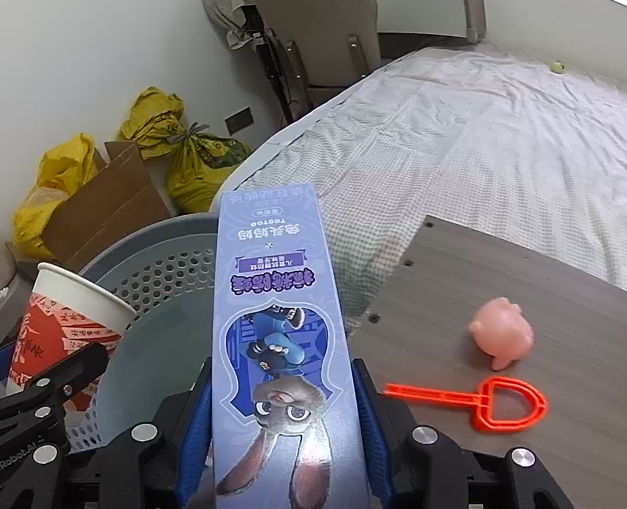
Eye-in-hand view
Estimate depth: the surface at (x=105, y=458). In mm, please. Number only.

55

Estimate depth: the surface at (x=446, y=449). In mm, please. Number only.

66

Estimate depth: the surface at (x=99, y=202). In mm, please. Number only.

827

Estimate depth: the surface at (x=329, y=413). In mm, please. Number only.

90

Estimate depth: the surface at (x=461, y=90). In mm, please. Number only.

741

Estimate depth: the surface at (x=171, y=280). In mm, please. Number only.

348

